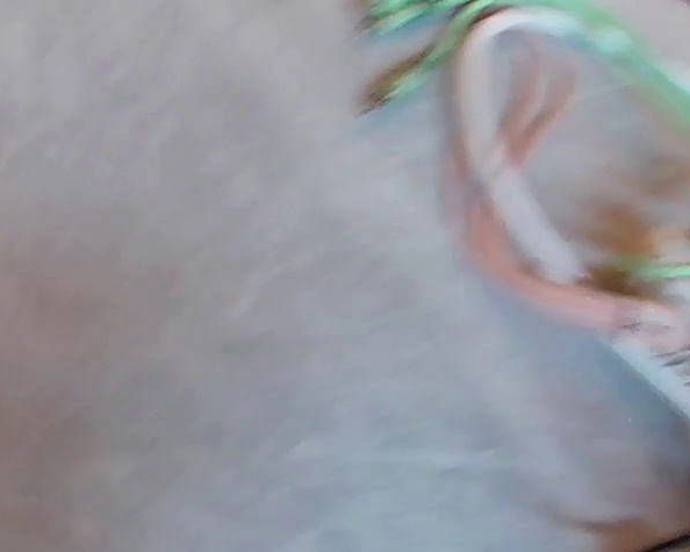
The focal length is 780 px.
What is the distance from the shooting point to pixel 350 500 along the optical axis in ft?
0.64

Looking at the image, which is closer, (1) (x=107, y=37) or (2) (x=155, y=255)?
(2) (x=155, y=255)

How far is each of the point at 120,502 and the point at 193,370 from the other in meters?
0.04

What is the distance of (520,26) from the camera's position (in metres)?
0.30

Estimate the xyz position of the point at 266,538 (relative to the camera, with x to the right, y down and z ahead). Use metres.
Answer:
(-0.019, 0.064, 0.184)

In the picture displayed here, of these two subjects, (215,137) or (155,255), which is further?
(215,137)

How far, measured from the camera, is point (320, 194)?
23.0 cm

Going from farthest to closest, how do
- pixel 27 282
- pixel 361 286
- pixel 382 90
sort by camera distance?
pixel 382 90 → pixel 361 286 → pixel 27 282

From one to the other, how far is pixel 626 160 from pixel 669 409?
0.322 feet

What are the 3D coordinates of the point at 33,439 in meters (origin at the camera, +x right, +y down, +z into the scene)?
(-0.074, 0.038, 0.174)

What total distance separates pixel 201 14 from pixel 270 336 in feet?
0.37

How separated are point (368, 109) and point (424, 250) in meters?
0.05

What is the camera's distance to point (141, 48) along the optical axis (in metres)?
0.23

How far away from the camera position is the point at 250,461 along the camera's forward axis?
0.623 feet

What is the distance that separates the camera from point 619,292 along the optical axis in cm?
24.3

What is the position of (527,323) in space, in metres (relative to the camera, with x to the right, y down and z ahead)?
(0.057, 0.014, 0.237)

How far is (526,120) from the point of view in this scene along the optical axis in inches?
10.79

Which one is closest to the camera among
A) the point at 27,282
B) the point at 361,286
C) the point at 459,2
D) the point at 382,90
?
the point at 27,282

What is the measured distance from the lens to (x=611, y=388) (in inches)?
9.42

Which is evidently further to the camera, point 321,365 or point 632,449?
point 632,449

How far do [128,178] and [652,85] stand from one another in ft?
0.76

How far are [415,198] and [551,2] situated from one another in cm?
12.8

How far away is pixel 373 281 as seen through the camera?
8.81 inches
